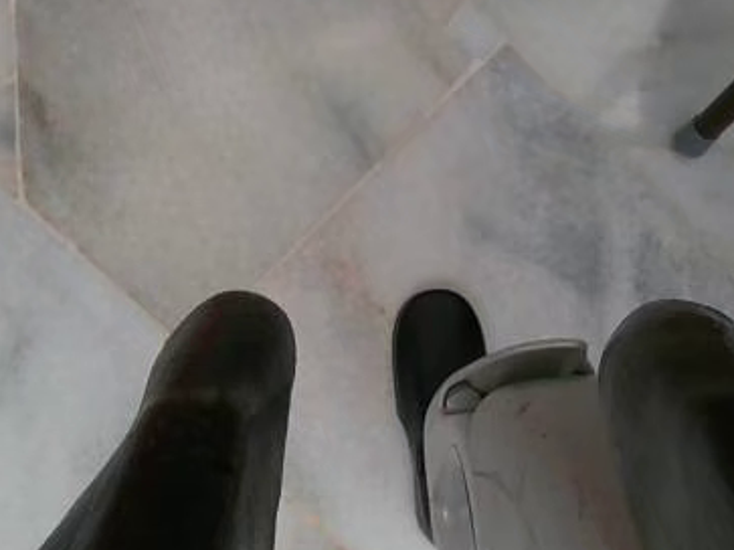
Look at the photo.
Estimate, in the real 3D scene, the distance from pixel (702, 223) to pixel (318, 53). 12.9in.
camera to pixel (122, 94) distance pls 25.2in.
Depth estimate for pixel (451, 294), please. 25.0in.
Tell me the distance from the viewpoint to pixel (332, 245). 25.2in.
